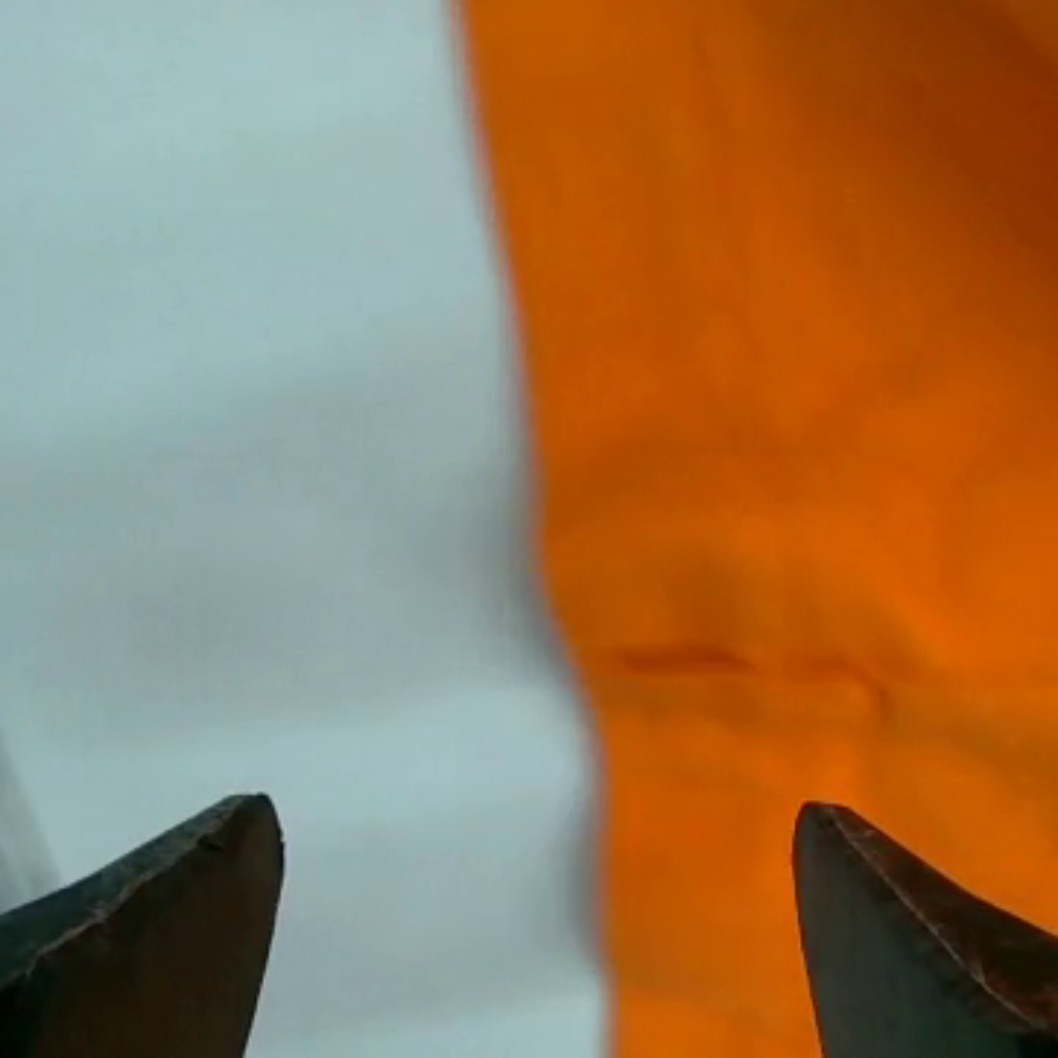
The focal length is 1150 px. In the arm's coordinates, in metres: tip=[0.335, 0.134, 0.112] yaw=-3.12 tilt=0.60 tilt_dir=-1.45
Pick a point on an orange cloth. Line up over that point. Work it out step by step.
Orange cloth: at (977, 515)
Where the gripper would land: (581, 658)
Gap right in the picture ≈ 0.077 m
Gap up in the picture ≈ 0.030 m
Picture right, in the arm's axes = (cos(yaw), sin(yaw)) = (cos(-3.12), sin(-3.12)) = (-1.000, -0.022)
Picture up, in the arm's axes = (-sin(yaw), cos(yaw)) = (0.022, -1.000)
Move = gap right × picture right + gap up × picture up = 0.077 × (-1.000, -0.022) + 0.030 × (0.022, -1.000) = (-0.076, -0.032) m
Goal = tip + move = (0.335, 0.134) + (-0.076, -0.032) = (0.259, 0.102) m
Length of the move = √((-0.076)² + (-0.032)²) = 0.082 m
Lined up already (within 0.02 m)? 0.082 ≥ 0.02, so no
